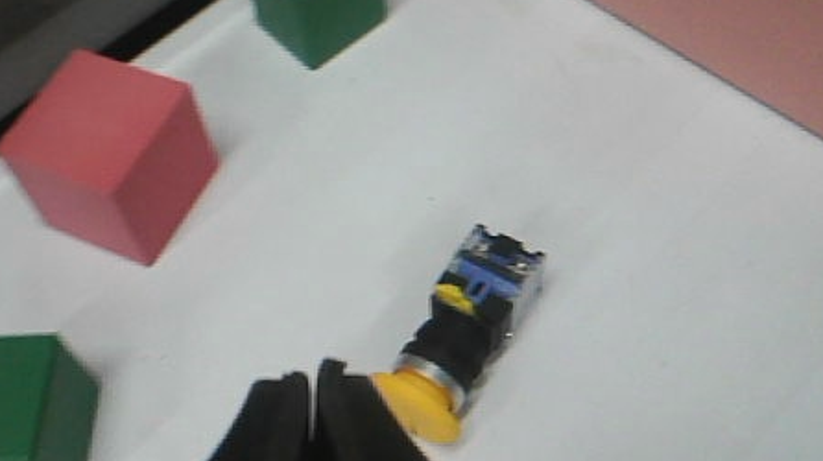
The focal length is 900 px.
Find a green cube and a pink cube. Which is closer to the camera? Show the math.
Green cube: at (2, 421), depth ≈ 31.9 cm
Pink cube: at (109, 150), depth ≈ 36.4 cm
Comparison: 31.9 < 36.4
Answer: green cube
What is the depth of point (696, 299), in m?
0.354
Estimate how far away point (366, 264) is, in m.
0.387
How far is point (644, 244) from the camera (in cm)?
37.0
